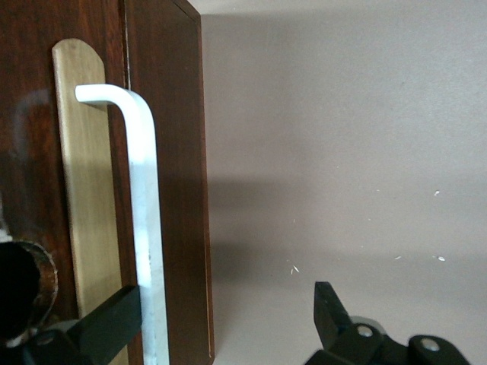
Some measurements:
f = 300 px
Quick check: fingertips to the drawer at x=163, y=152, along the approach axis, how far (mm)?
Approx. 54 mm.
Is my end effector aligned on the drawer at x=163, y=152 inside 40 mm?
no
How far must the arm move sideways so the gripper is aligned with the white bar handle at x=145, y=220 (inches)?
Probably 1.3 in left.
